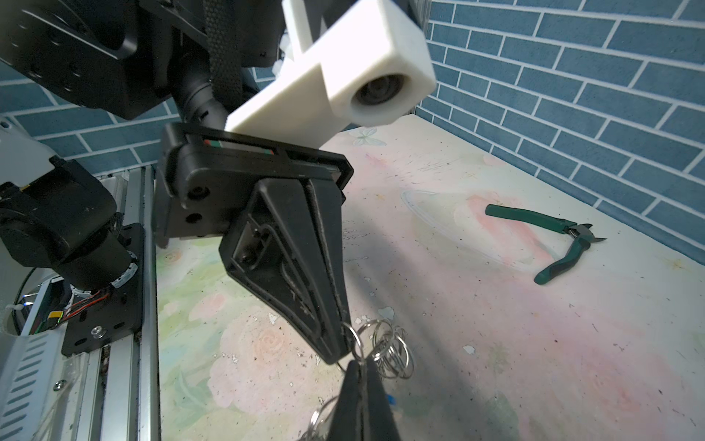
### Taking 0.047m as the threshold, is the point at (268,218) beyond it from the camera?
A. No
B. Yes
B

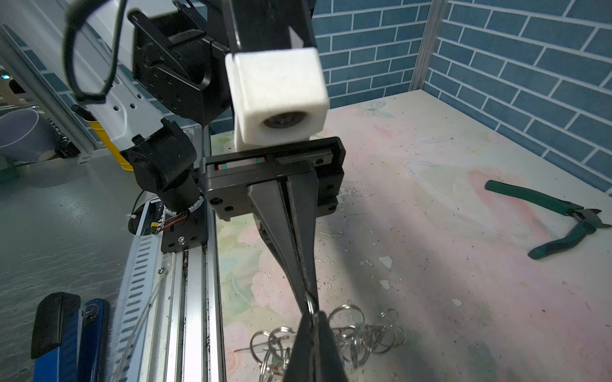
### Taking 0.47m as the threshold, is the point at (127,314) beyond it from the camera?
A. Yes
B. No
B

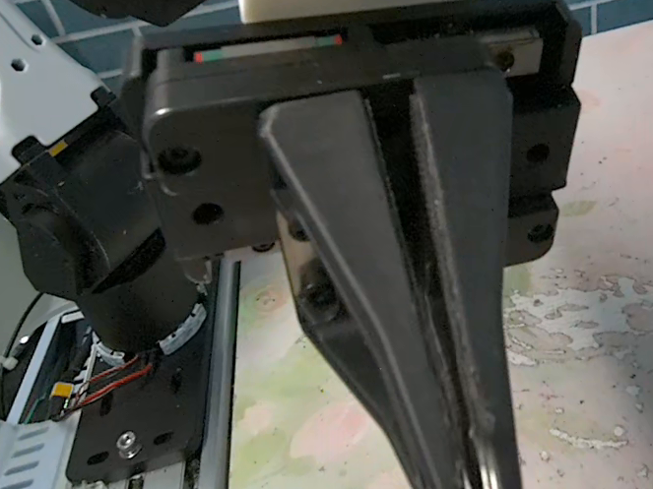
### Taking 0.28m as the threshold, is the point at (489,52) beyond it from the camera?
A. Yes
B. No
B

